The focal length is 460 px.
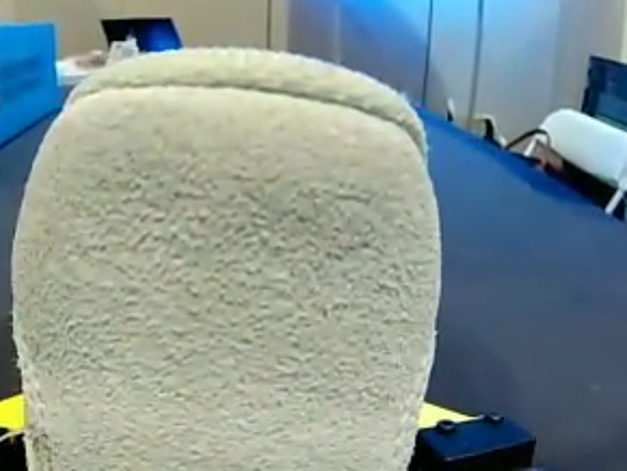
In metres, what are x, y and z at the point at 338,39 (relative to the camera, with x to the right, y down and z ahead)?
(0.152, -0.945, 2.097)

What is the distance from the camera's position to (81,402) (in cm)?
5.0

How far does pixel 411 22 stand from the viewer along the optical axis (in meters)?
2.056

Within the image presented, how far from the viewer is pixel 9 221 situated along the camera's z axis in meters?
0.263

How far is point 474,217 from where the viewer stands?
1.173 ft

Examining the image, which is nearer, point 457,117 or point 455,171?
point 455,171

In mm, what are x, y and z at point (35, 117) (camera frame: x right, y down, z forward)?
(-368, -160, 518)

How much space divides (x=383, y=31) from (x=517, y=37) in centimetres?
74.7

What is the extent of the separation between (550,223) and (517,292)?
0.486 feet

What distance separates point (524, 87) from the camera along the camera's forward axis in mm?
2199

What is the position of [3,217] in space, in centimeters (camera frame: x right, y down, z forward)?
(-21.4, -1.2, 26.6)

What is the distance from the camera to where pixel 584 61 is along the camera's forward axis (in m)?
2.177

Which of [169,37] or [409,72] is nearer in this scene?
[169,37]

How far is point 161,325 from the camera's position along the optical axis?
51 mm

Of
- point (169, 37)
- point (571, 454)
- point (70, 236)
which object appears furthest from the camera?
point (169, 37)

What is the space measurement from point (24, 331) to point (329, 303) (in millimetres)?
40

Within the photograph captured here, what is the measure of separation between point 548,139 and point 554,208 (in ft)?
3.304

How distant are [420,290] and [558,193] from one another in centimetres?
46.9

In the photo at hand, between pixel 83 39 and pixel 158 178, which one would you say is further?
pixel 83 39

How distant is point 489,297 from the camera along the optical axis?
24.7 cm

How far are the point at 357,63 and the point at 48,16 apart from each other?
1.726 meters

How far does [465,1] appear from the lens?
78.22 inches

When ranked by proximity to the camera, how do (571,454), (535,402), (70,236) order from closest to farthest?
(70,236) < (571,454) < (535,402)
